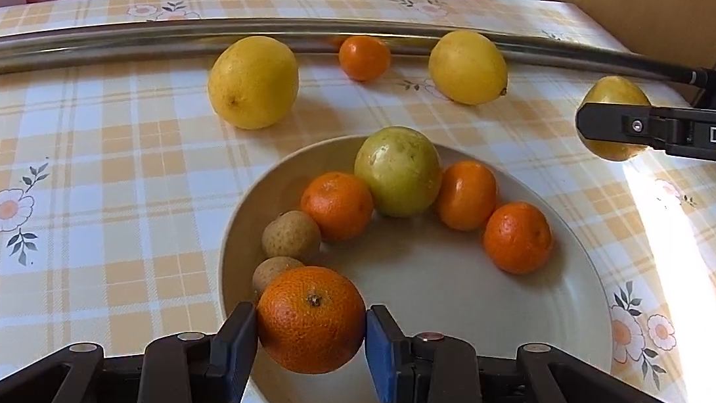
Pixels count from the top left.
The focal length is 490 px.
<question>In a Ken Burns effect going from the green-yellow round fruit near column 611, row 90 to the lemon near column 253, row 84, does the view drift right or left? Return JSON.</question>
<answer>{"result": "left"}</answer>
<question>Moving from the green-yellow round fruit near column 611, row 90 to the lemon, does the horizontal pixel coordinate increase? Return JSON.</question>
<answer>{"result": "no"}</answer>
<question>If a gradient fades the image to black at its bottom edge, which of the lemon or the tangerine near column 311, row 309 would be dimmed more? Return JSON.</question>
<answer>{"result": "the tangerine"}</answer>
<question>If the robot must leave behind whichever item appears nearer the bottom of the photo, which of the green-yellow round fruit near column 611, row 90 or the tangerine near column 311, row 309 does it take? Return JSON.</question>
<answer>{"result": "the green-yellow round fruit"}</answer>
